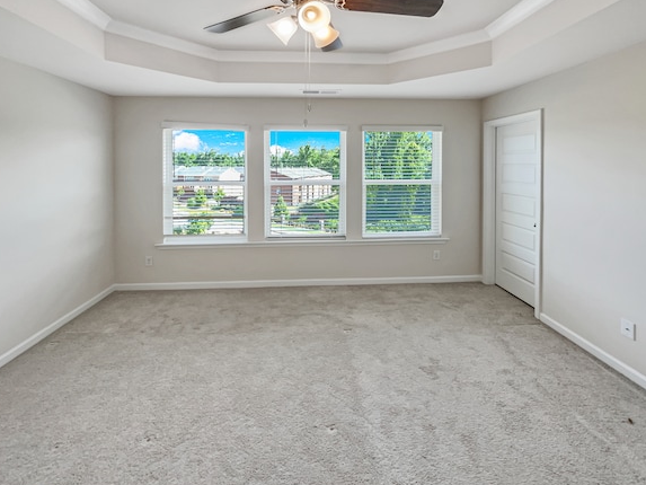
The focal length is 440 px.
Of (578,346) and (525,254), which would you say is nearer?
(578,346)

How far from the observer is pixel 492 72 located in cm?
397

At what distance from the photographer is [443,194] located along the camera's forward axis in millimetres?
5606

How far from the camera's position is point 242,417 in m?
2.53

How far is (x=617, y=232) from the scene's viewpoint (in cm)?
316

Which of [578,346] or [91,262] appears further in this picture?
[91,262]

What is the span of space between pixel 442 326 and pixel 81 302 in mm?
3612

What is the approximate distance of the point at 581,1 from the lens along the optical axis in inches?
101

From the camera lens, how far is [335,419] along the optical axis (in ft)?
8.24

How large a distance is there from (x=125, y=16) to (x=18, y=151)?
1337 millimetres

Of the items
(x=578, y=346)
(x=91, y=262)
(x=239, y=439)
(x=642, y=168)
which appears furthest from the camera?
(x=91, y=262)

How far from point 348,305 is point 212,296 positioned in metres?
1.61

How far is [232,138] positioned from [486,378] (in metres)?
3.95

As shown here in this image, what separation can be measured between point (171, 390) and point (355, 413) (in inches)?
47.7

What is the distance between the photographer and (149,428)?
2433 millimetres

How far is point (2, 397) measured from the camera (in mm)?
2775

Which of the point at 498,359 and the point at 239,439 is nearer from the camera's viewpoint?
the point at 239,439

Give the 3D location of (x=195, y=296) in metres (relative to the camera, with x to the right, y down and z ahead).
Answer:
(-1.48, 0.63, 5.15)

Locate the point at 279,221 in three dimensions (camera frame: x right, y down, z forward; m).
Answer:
(-0.55, -0.26, 5.58)

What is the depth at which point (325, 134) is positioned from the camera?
551cm

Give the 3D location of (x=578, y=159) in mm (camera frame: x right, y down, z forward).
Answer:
(2089, -676, 3593)

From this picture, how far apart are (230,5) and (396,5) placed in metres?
1.36

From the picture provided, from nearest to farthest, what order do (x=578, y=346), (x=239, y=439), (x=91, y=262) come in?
(x=239, y=439)
(x=578, y=346)
(x=91, y=262)
